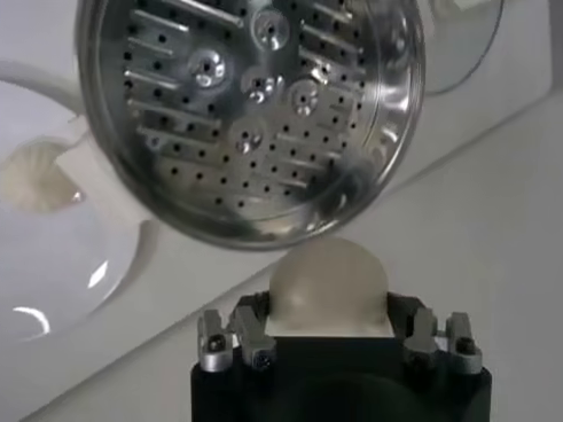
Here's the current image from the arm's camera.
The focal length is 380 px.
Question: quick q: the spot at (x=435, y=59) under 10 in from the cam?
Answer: no

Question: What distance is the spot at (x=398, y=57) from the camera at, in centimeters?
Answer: About 38.0 cm.

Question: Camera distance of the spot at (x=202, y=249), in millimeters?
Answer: Approximately 565 mm.

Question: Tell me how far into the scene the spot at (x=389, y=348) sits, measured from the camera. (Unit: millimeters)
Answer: 160 mm or so.

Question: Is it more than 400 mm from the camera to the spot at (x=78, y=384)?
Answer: yes

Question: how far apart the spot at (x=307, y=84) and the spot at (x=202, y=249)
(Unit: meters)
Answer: It's about 0.290 m.

